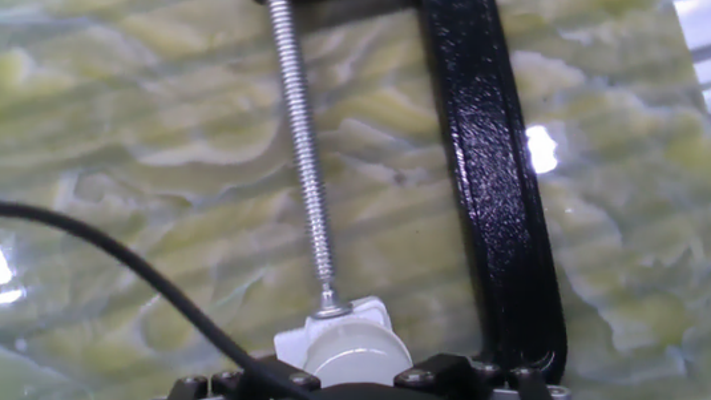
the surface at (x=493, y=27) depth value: 332 mm
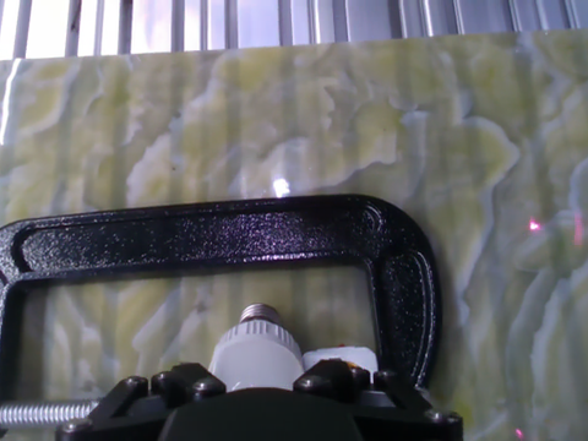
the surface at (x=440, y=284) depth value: 331 mm
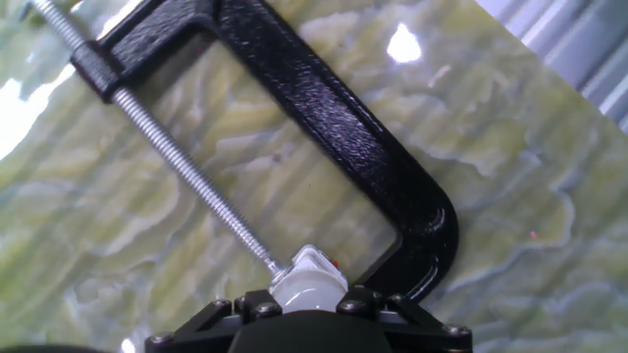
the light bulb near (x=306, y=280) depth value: 220 mm
